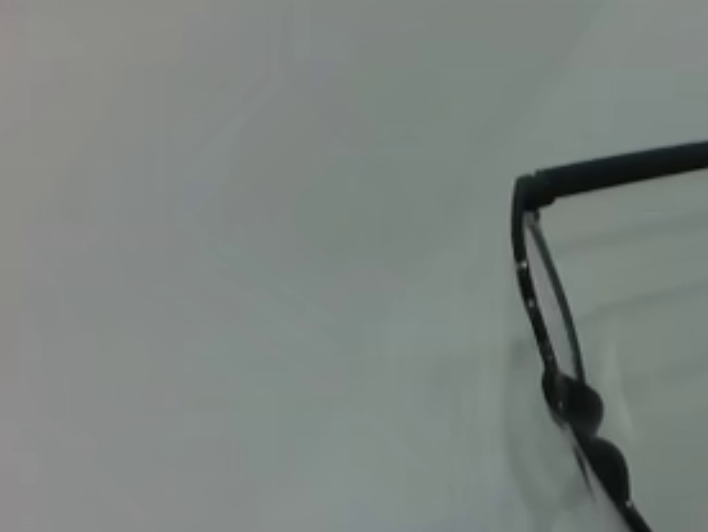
Determine the distance from the spot at pixel (134,72) to the spot at pixel (435,180). Measure in cm. No need to be exact. 16 centimetres.
Can you tell me which is farther away, the spot at pixel (336,520) or the spot at pixel (474,159)? The spot at pixel (474,159).
how far is it the spot at pixel (402,338) to the spot at pixel (545,226)
Measure in cm. No need to be exact. 5 centimetres.
Estimate depth: the spot at pixel (538,67). Measure in cm. No need to be exact. 51 centimetres.
Between the spot at pixel (538,67) and the spot at pixel (336,520), how far is it in cm? No need to be exact. 18 centimetres.
Compare the depth of the spot at pixel (134,72) and the spot at pixel (435,180); which is closer to the camera? The spot at pixel (435,180).
Depth reading at the spot at pixel (545,226) in cm? No need to be exact. 45 centimetres.
